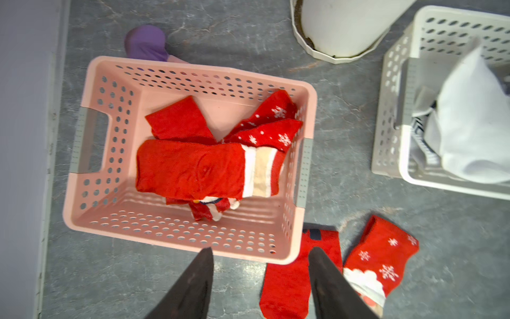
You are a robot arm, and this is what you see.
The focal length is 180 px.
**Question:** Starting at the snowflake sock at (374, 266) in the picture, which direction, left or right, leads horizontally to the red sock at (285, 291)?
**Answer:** left

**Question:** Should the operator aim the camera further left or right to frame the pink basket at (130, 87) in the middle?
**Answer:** left

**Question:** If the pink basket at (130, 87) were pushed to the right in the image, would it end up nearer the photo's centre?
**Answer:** yes

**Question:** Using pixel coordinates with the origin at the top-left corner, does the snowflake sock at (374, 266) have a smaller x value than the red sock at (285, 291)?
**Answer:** no

